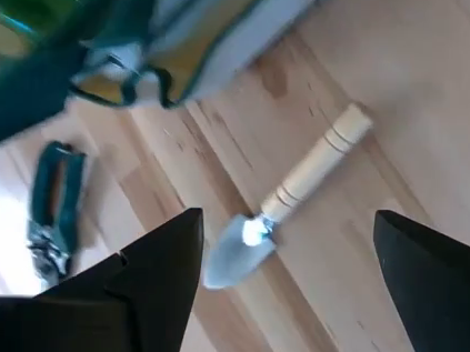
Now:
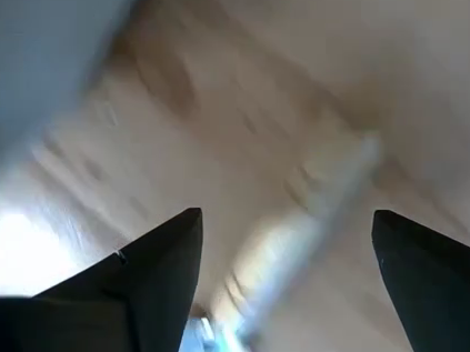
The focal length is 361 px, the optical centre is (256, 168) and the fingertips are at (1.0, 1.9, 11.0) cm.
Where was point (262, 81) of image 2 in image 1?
[322, 89]
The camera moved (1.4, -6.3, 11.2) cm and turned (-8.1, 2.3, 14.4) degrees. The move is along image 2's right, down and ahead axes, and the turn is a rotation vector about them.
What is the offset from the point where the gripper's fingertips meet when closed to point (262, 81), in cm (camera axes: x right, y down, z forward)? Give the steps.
In image 1: (322, 89)
Lens distortion: small
With the camera's turn undone = (322, 89) rotated by (8.1, -2.3, -14.4) degrees = (281, 22)
Shift in y = 22 − 81 = -59 px
Pixels from centre = 22 − 168 = -146 px
Depth = (focal length × move down − pixels from centre × move ahead) ÷ shift = (361 × (-6.3) − (-146) × 11.2) ÷ (-59) = (-2274.3 − (-1635.2)) ÷ (-59) = -639.1 ÷ (-59) = 10.8 cm
Right of the camera = (x − centre x) × depth ÷ focal length = (262 − 256) × 10.8 ÷ 361 = 0.2 cm
Down from the camera = (y − centre y) × depth ÷ focal length = (81 − 168) × 10.8 ÷ 361 = -2.6 cm
From the fingertips = (right, down, depth) − fingertips = (0.2, -2.6, 10.8) − (1.0, 1.9, 11.0) = (-0.8, -4.5, -0.2) cm
Would the fingertips close on that exact spot? no
